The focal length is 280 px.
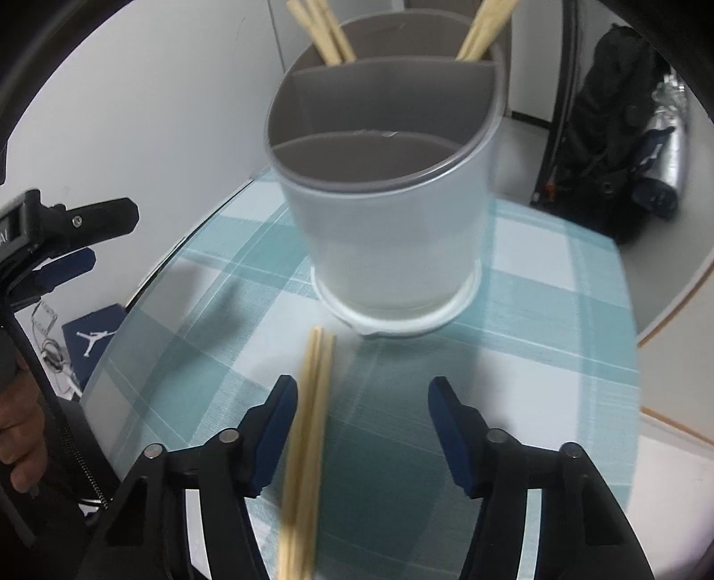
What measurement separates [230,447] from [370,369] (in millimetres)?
100

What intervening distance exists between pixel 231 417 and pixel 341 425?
0.069m

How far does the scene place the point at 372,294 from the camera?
0.142 meters

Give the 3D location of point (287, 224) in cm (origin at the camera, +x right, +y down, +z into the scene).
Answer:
(-7.5, -8.3, 25.0)

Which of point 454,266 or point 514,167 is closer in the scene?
point 454,266

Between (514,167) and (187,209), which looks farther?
(514,167)

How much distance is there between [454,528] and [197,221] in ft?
3.822

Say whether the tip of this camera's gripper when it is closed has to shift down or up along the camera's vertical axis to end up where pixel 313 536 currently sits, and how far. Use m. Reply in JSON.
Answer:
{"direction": "down", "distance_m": 0.077}

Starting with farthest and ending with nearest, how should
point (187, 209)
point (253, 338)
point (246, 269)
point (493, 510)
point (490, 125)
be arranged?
point (187, 209) > point (246, 269) > point (253, 338) > point (490, 125) > point (493, 510)

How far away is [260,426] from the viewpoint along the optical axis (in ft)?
0.264

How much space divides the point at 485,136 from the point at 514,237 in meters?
0.166

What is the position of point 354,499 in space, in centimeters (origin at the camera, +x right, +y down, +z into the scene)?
(-0.5, 9.6, 11.6)

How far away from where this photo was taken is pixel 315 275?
0.202 metres

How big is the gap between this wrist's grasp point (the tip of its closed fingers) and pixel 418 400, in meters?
0.035

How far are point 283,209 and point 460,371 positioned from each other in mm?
230

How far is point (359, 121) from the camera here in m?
0.123

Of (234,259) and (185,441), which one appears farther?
(234,259)

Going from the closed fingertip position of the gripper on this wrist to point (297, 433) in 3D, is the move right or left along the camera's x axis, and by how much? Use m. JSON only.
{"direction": "left", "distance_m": 0.038}

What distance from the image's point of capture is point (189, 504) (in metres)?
0.111

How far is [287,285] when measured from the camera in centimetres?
20.4

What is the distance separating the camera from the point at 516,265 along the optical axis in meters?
0.195

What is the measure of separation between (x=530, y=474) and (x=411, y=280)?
9.7cm

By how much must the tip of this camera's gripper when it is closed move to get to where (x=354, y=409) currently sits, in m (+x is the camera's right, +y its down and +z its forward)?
(-0.007, 0.018, 0.016)

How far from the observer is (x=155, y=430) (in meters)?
0.139

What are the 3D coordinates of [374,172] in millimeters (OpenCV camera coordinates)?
(4, -54, 100)

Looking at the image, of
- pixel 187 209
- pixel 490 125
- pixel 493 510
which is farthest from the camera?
pixel 187 209

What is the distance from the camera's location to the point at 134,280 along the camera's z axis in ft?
2.411
